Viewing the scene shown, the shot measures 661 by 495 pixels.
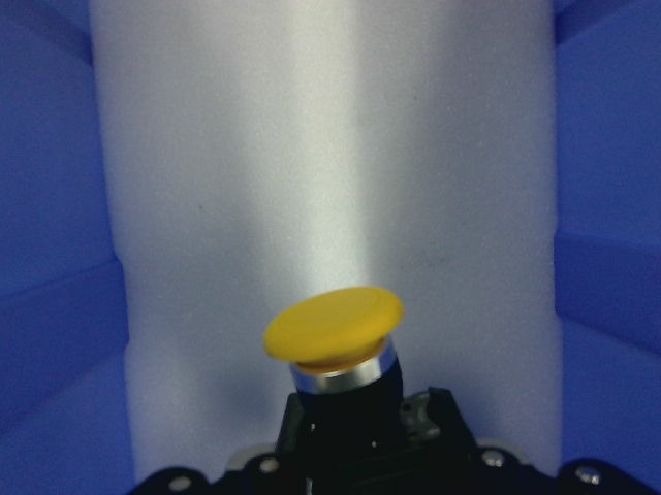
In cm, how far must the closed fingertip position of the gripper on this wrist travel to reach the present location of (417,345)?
4.4

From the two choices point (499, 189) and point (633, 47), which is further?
point (499, 189)

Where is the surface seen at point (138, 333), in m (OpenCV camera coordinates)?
(-0.075, 0.034, 0.187)

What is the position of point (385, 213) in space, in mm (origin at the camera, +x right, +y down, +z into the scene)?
(21, -13, 188)

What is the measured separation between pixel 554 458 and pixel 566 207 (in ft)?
0.342

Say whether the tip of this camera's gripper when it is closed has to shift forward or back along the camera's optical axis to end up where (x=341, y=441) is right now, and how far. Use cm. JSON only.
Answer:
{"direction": "back", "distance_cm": 2.6}

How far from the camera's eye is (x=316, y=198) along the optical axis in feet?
0.611

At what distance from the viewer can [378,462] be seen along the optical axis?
0.129 meters

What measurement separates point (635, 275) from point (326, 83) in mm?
125

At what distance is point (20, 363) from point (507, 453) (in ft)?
0.402

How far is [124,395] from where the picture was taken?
0.185 metres

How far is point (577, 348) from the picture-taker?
18.4cm

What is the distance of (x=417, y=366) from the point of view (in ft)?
0.636

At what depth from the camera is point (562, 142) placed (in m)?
0.184

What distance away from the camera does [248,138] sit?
18.3 centimetres

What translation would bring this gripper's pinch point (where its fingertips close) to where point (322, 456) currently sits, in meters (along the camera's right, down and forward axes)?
(-0.014, 0.000, -0.027)

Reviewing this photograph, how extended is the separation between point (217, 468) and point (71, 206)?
11.6cm

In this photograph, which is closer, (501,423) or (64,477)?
(64,477)

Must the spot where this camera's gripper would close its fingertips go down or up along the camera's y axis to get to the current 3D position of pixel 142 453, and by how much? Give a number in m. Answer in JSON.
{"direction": "down", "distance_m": 0.024}

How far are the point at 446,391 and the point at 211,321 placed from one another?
3.63 inches

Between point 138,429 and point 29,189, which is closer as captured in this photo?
point 29,189

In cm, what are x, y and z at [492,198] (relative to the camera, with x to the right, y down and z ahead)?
(6.3, -1.9, 18.9)

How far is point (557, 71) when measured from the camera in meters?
0.184

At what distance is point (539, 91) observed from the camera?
186mm

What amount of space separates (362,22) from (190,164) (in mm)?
85
